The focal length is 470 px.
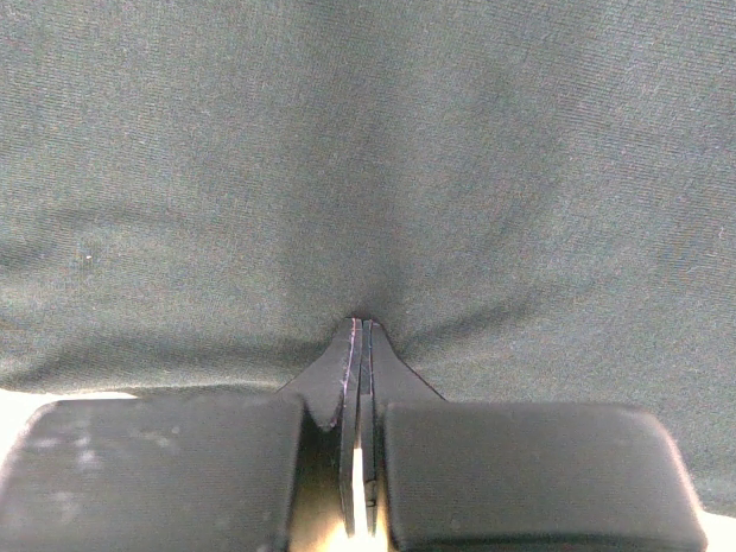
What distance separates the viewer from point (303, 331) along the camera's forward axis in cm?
15.4

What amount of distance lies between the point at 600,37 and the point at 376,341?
9.4 centimetres

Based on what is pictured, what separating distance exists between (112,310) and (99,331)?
0.033 feet

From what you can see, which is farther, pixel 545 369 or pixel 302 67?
pixel 545 369

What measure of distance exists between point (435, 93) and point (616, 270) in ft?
0.25

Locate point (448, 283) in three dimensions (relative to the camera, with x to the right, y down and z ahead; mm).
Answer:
(25, 2, 144)

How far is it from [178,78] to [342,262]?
67 mm

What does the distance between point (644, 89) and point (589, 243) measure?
0.04 metres

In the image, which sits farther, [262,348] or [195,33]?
[262,348]

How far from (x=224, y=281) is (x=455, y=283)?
0.07 m

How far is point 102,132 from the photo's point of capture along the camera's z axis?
0.423 feet

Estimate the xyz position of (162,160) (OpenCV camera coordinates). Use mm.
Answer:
(-59, -33, 132)

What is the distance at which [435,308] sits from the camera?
0.489 feet

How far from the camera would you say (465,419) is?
0.114 ft

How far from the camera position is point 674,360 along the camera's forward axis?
153 millimetres

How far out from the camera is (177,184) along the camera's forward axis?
0.14 meters

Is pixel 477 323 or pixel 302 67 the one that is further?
pixel 477 323

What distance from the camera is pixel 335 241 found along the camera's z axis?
0.461ft

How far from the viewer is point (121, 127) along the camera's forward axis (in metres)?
0.13

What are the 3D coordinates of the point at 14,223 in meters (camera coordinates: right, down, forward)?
(-0.109, -0.016, 0.143)

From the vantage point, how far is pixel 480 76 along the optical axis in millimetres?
118
